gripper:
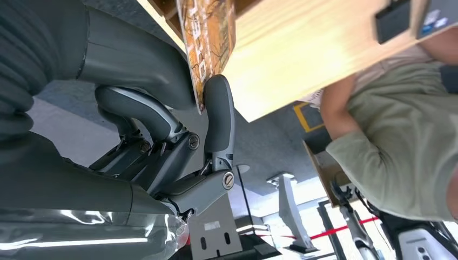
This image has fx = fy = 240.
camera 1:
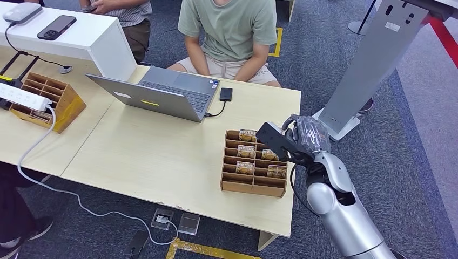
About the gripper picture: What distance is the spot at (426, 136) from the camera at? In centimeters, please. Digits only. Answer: 56.7
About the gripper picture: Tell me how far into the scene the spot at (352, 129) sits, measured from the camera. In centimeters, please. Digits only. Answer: 66.8
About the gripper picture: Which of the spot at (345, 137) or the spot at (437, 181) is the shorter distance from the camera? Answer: spot at (437, 181)
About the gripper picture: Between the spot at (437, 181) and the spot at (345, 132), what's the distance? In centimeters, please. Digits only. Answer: 22.4
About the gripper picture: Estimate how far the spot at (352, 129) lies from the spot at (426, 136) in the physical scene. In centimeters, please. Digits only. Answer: 16.1
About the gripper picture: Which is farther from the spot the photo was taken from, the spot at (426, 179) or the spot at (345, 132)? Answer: spot at (345, 132)
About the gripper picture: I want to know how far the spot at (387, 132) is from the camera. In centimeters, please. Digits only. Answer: 63.3
